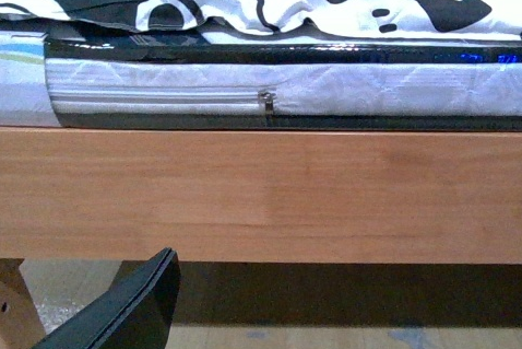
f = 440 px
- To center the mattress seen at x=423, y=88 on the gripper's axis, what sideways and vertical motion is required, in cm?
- It's 8.6 cm right and 5.1 cm down in the gripper's frame.
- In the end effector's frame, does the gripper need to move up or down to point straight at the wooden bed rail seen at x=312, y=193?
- Go down.
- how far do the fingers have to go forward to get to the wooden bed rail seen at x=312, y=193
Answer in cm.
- Looks like 28.2 cm.
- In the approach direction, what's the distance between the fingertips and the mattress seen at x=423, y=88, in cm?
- Roughly 28.0 cm ahead of the tips.
